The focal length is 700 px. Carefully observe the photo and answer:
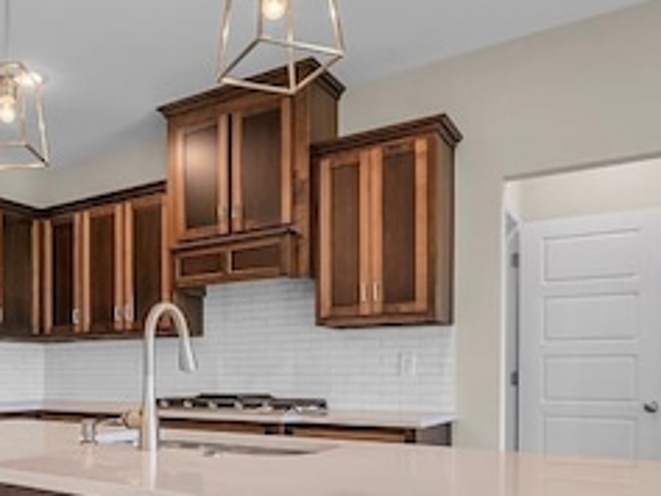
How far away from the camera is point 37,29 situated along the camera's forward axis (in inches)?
134

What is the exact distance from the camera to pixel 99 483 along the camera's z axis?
1252mm

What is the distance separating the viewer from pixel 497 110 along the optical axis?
4.15 m

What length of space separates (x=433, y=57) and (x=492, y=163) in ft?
2.18

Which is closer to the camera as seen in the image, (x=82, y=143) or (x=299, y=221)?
(x=299, y=221)

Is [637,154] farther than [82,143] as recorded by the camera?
No

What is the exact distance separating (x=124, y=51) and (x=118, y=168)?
1.61 meters

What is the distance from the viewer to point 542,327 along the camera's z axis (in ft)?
16.0

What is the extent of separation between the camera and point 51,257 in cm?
489

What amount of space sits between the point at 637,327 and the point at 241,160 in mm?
2519

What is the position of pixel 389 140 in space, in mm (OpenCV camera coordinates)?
(240, -516, 3984)

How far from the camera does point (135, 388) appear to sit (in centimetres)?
482

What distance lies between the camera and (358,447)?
1.96 meters

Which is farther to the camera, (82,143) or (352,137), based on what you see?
(82,143)

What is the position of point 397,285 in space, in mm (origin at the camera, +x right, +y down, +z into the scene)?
(302, 225, 3859)

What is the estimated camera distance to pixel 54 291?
15.9 ft

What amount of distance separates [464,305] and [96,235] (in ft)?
8.07

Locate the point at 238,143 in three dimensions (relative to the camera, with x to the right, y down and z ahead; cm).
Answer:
(-57, -58, 418)

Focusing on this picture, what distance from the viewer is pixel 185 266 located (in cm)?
423

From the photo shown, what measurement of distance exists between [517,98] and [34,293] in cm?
330

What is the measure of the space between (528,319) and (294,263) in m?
1.75
